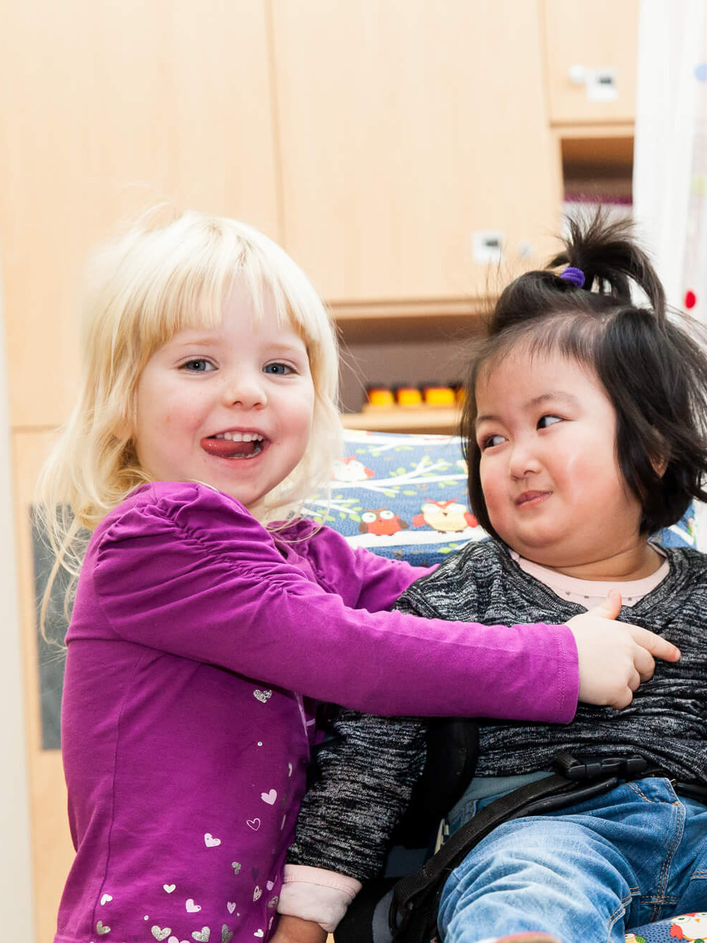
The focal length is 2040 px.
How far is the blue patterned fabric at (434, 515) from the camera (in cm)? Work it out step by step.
Edge pixels: (313, 503), (694, 518)
Physical span ≈ 25.7 cm
Span in the image = sqrt((694 - 313)^2 + (518 - 503)^2) = 381 px
Distance from the camera = focal length * physical span / span in the image = 2040 * 25.7 / 381 = 137.6 cm
